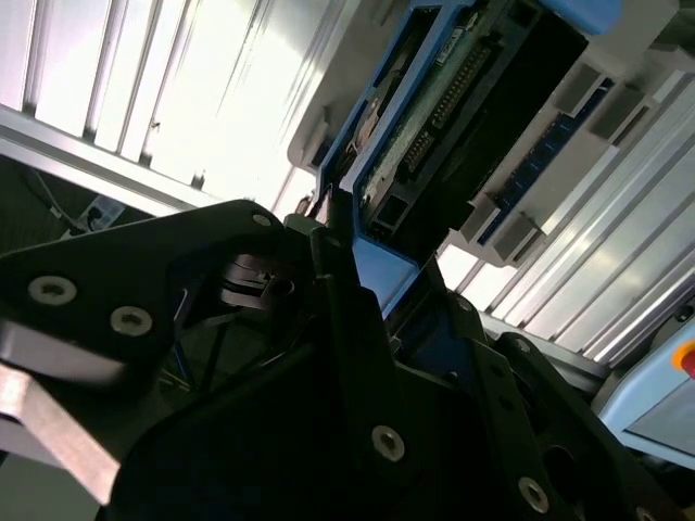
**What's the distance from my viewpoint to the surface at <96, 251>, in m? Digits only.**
0.078

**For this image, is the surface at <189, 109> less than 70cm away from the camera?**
yes

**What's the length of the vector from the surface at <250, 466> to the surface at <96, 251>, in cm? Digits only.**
4.7

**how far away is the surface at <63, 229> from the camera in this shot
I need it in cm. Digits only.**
122.8

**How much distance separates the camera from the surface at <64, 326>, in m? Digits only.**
0.062

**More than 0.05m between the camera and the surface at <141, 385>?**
yes

